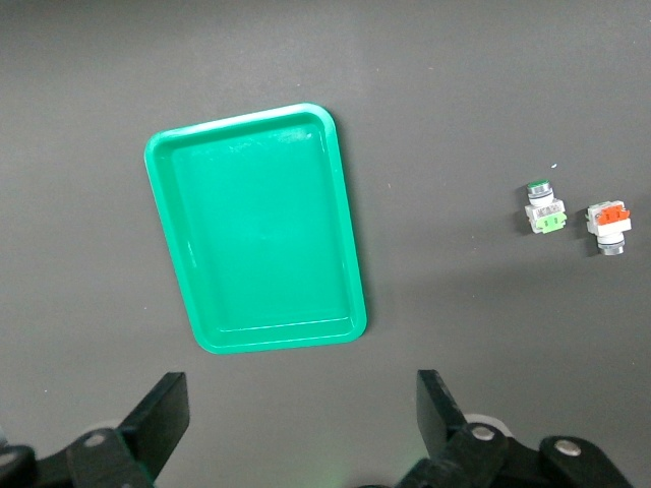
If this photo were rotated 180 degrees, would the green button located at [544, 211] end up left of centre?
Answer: yes
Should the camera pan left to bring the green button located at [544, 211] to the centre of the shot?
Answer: no
